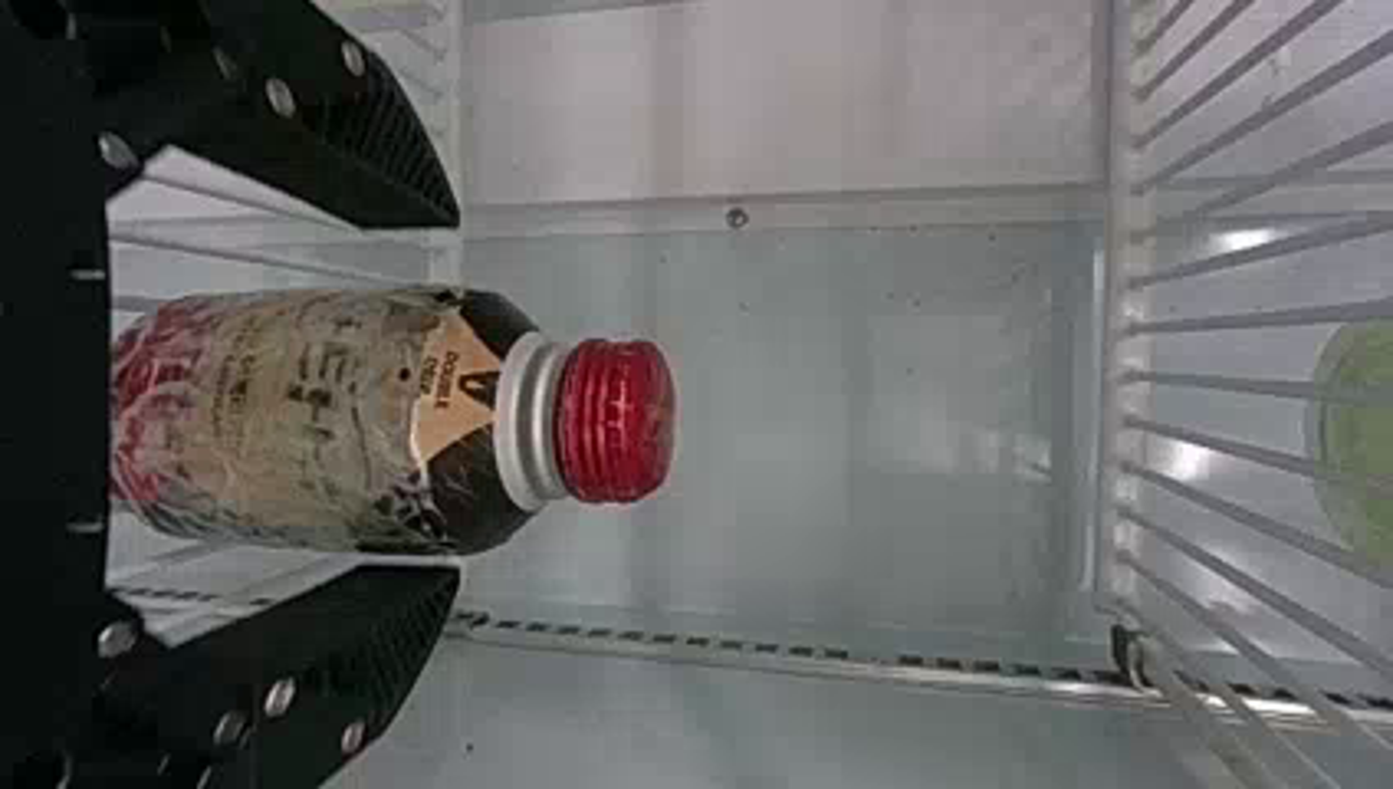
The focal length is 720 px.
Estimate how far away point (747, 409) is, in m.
0.314
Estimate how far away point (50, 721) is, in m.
0.075
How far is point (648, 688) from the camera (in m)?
0.261
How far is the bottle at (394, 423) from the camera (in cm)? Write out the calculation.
Physical size ≈ 5.8 cm
Edges: (394, 290), (394, 550)
Size in pixels = 550 - 290 = 260 px
Distance = focal length × physical size / size in pixels = 720 × 5.8 / 260 = 16.1 cm
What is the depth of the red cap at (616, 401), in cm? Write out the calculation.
Physical size ≈ 3.5 cm
Edges: (610, 502), (620, 342)
Size in pixels = √((620 - 610)² + (502 - 342)²) = 160 px
Distance = focal length × physical size / size in pixels = 720 × 3.5 / 160 = 15.8 cm
